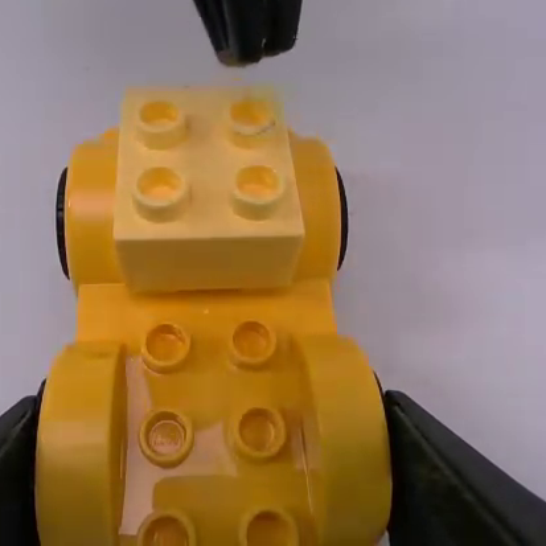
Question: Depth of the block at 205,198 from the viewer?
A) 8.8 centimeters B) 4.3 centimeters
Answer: A) 8.8 centimeters

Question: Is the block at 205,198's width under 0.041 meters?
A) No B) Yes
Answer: B) Yes

